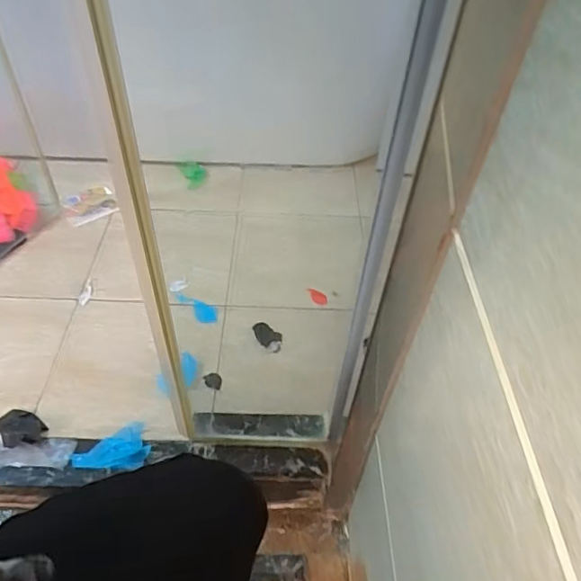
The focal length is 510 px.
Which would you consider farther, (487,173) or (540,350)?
(487,173)

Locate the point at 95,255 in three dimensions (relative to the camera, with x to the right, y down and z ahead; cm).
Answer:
(-42.4, -7.5, 110.5)

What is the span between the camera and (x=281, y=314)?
3.393ft

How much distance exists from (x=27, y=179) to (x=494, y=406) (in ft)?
4.129

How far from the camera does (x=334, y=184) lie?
4.200ft

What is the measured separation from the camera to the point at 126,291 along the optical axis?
1039 mm

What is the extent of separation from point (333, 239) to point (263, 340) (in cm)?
31.4

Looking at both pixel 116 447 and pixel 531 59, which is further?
pixel 116 447

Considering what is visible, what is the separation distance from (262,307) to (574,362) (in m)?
0.857

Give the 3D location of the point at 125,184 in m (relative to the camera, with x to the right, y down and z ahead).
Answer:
(-0.141, -0.090, 0.434)

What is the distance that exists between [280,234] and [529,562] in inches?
38.75

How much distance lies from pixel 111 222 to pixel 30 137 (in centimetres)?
30.0

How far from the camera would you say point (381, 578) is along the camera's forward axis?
27.54 inches

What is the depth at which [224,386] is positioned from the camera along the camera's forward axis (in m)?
0.917

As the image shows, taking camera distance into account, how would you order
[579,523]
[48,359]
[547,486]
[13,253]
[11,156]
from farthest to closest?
[11,156] → [13,253] → [48,359] → [547,486] → [579,523]

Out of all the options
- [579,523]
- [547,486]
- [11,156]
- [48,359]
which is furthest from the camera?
[11,156]

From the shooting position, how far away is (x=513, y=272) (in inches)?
10.27

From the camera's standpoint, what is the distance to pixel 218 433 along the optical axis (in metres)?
0.721

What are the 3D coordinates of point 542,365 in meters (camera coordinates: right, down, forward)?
(0.116, 0.034, 0.232)

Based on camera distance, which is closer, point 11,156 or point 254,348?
point 254,348

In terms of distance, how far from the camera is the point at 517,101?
0.855ft

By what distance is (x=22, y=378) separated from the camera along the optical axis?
90.5 centimetres

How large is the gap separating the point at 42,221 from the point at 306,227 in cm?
60.1
